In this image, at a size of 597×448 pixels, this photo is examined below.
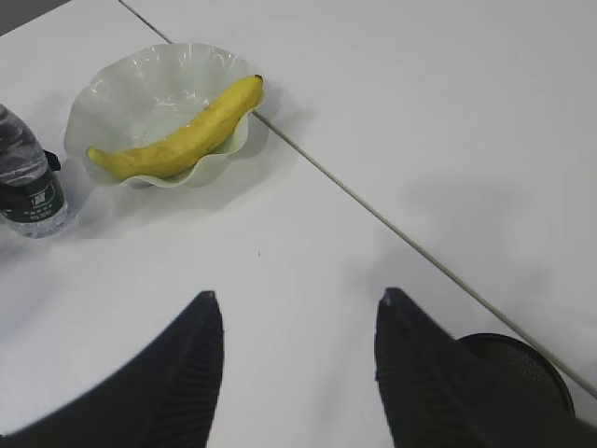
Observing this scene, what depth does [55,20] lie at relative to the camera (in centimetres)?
74.3

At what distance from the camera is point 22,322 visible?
443mm

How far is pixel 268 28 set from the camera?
2.186 feet

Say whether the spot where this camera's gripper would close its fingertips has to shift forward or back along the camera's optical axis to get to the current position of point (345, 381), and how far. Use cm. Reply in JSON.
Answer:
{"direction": "forward", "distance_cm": 26.0}

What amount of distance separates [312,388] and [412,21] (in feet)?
1.652

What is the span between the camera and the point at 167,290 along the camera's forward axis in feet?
1.464

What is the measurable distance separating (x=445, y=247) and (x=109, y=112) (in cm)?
41.3

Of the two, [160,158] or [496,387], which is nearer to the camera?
[496,387]

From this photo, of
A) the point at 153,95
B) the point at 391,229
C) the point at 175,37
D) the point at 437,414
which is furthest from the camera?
the point at 175,37

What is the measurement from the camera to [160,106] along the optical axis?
585 mm

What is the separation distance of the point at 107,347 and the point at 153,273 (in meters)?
0.078

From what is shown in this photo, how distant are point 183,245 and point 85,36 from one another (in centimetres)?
43.5

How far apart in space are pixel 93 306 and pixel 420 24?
21.06 inches

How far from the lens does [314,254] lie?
17.73 inches

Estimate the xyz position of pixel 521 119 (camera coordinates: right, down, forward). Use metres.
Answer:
(0.248, -0.097, 0.516)

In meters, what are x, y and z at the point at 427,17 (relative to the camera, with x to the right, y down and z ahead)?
(0.176, -0.262, 0.638)

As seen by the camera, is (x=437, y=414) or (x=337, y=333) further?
(x=337, y=333)

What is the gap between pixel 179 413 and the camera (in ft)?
0.266

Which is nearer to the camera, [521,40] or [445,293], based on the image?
[445,293]

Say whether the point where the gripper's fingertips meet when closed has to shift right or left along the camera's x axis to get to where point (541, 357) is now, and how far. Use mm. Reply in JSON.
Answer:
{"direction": "right", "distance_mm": 148}

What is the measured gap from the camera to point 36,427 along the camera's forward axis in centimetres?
6.5

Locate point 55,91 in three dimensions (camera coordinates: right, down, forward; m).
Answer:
(-0.340, -0.158, 0.639)

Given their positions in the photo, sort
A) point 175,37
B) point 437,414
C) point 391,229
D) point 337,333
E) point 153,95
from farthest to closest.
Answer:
point 175,37 > point 153,95 > point 391,229 > point 337,333 > point 437,414

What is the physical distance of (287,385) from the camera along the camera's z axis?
15.12 inches

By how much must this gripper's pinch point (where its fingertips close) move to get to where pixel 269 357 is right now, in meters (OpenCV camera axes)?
(-0.026, 0.105, 0.278)

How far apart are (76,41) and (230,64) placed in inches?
12.17

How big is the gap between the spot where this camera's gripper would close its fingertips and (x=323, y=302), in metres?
0.308
